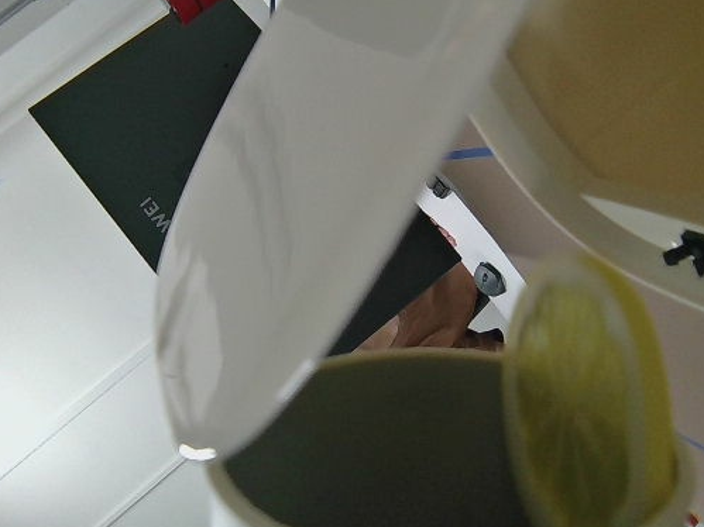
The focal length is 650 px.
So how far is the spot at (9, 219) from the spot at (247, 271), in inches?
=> 104.8
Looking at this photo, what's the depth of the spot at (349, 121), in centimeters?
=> 11.0
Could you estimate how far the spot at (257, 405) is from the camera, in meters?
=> 0.082
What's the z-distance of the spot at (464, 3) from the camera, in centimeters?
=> 8.8
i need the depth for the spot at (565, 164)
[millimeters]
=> 191
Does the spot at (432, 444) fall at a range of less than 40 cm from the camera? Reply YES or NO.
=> YES.
